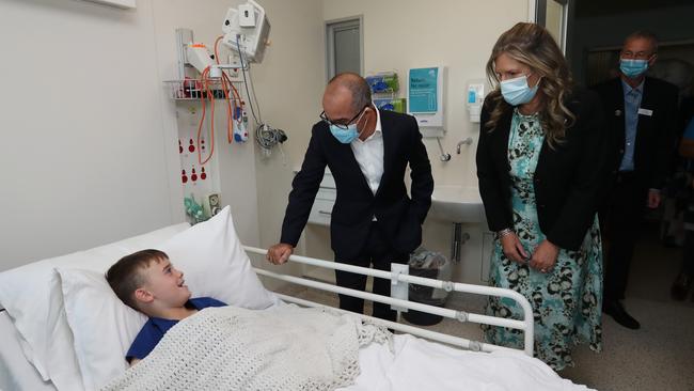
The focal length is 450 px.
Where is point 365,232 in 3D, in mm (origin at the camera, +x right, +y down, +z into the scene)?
(76, 149, 1816)

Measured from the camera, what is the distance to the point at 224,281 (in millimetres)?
1669

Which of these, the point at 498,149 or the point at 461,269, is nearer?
the point at 498,149

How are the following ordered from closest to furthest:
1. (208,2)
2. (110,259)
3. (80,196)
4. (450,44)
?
(110,259), (80,196), (208,2), (450,44)

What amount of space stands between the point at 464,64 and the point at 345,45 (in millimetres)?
952

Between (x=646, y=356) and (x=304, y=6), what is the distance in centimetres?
297

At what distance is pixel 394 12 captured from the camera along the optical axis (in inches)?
121

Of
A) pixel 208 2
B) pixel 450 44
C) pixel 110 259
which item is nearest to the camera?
pixel 110 259

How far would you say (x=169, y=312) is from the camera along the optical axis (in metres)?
1.42

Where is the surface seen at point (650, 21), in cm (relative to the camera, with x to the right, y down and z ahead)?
(289, -165, 427)

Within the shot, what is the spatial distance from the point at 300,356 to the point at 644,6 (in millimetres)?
4819

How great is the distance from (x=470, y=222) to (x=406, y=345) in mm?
1659

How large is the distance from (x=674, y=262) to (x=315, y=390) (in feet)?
12.7

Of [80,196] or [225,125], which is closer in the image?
[80,196]

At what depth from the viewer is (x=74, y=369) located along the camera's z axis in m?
1.33

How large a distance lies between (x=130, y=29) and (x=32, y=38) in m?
0.43

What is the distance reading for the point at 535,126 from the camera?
158 cm

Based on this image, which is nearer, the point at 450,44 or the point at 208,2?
the point at 208,2

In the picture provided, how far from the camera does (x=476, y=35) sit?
9.29ft

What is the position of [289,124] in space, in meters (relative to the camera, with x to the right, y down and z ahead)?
(-0.39, -0.49, 3.10)

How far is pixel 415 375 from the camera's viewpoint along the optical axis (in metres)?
1.22

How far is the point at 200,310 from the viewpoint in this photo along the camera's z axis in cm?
145

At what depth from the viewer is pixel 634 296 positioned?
3.11m
